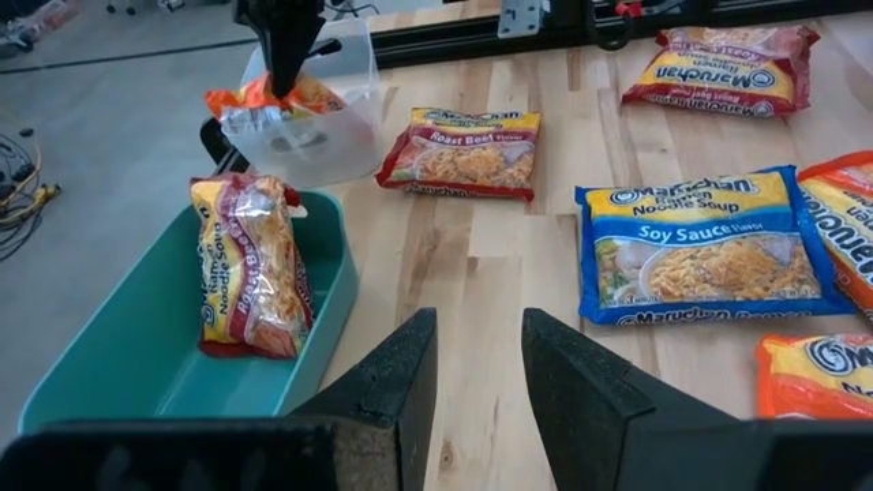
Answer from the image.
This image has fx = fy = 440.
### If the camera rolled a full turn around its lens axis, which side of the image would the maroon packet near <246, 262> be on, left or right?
left

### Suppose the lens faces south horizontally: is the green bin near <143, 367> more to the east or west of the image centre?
east

